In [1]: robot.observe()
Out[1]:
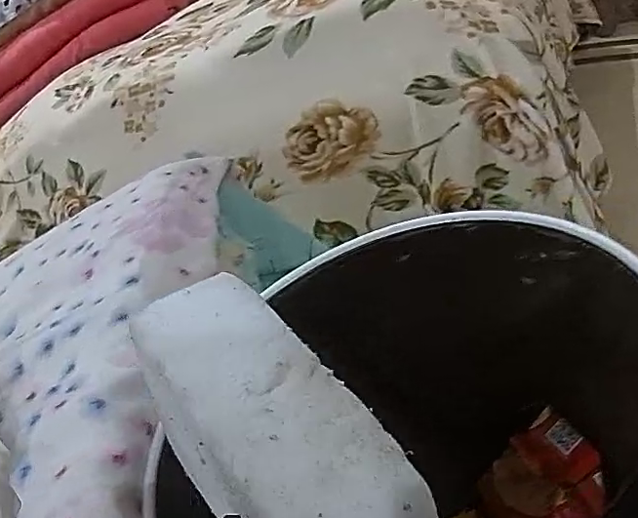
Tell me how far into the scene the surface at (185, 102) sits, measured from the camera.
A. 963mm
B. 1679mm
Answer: A.
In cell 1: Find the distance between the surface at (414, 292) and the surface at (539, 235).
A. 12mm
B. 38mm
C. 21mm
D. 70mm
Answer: D.
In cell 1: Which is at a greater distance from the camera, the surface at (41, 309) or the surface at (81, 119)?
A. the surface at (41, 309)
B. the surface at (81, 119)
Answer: B.
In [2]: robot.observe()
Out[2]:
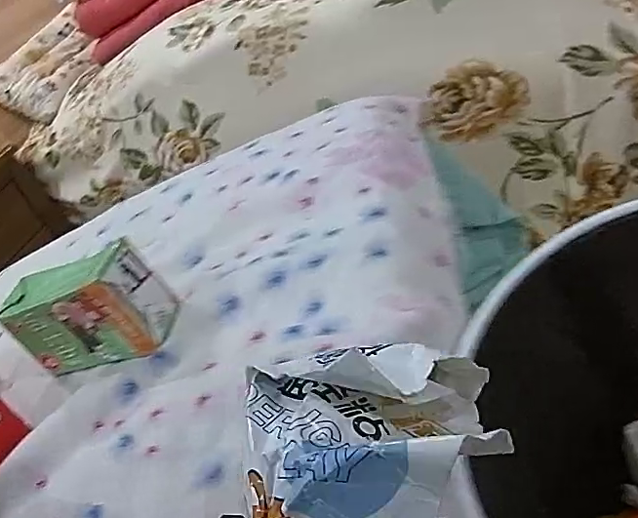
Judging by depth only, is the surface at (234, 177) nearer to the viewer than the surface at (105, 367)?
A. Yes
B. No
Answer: B.
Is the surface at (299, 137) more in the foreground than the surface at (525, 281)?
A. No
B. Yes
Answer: A.
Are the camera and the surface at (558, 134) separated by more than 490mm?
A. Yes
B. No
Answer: A.
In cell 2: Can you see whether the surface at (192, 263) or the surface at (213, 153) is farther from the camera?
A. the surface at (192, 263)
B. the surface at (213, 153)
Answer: B.
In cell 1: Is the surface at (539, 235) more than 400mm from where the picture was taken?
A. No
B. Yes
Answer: A.
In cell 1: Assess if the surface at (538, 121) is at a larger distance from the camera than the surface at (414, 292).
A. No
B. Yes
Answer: B.
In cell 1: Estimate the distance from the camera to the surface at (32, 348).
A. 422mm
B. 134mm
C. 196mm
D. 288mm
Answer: D.
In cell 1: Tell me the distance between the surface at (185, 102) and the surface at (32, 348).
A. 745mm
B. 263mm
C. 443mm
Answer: A.
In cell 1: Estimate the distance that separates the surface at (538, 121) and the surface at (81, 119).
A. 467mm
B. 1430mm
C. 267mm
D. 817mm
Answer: D.
